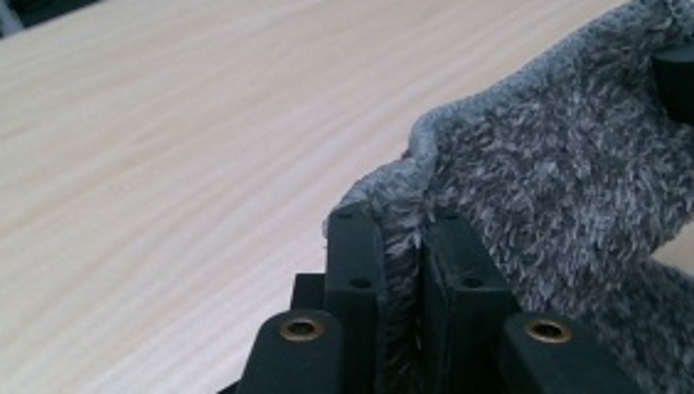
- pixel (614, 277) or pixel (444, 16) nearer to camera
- Pixel (614, 277).
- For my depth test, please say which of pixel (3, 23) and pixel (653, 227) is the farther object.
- Pixel (3, 23).
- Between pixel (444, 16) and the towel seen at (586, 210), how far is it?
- About 265 millimetres.
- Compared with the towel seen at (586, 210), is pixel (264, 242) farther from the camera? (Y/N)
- Y.
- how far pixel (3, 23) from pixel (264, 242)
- About 1895 millimetres.
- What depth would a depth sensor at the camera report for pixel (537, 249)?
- About 105 millimetres.
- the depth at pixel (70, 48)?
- About 352 millimetres.
